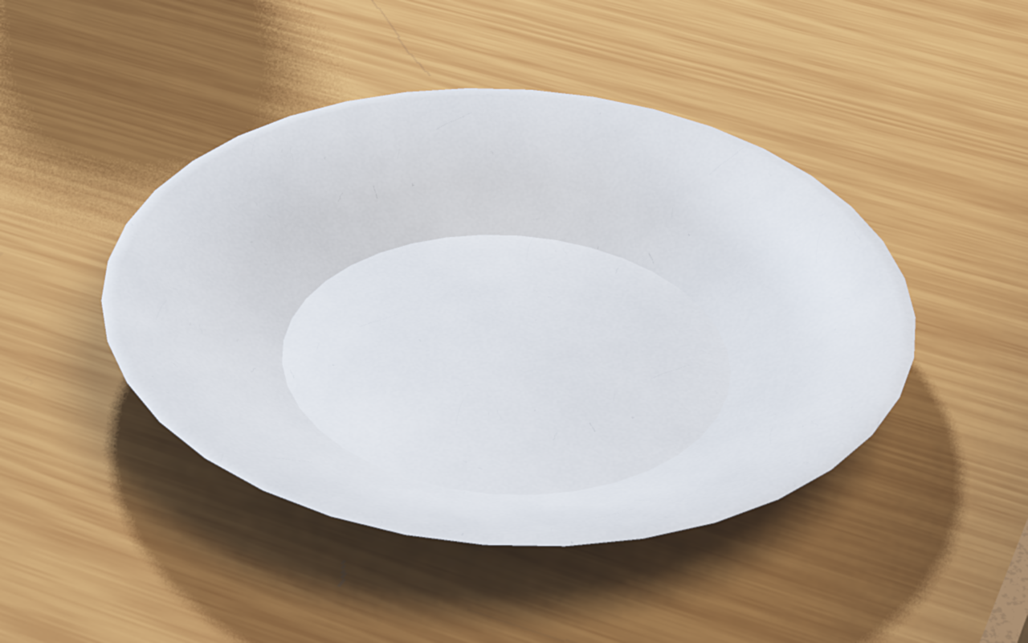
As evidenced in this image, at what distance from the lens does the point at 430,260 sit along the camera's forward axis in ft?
1.936

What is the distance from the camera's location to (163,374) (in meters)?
0.527

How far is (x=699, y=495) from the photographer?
0.507 metres

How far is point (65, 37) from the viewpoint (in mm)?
673

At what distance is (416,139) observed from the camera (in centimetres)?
60.9

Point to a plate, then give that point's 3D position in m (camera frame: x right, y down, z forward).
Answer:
(508,317), at (-0.001, -0.001, 0.573)

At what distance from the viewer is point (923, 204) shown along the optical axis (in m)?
0.626

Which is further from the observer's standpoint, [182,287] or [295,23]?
[295,23]

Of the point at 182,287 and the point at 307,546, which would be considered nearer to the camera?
the point at 307,546

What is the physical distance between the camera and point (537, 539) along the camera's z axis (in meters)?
0.486

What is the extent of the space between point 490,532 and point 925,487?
0.100m

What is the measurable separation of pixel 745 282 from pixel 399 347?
3.02 inches

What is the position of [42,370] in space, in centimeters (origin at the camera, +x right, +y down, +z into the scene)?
(-9.7, 1.0, 55.6)

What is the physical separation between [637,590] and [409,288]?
10.3 centimetres

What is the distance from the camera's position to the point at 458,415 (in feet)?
1.783

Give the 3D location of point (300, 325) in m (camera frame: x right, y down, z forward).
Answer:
(-0.045, 0.001, 0.567)

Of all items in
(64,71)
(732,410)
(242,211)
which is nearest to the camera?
(732,410)

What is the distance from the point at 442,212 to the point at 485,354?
0.051m
